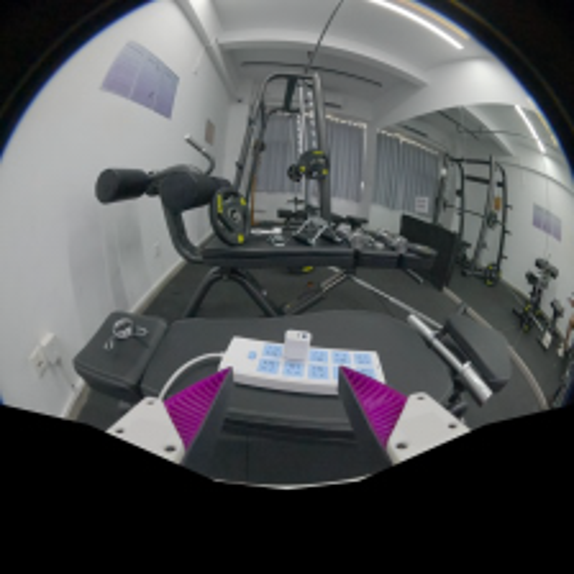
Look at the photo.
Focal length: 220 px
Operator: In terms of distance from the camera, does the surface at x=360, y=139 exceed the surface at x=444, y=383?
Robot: Yes
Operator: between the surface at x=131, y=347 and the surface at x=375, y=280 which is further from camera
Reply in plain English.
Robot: That's the surface at x=375, y=280.
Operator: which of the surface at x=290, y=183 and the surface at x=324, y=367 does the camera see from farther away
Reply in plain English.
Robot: The surface at x=290, y=183.
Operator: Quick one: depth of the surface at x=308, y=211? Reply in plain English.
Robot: Maybe 2.34m.
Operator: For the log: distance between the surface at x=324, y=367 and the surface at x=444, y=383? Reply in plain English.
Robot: approx 0.29m
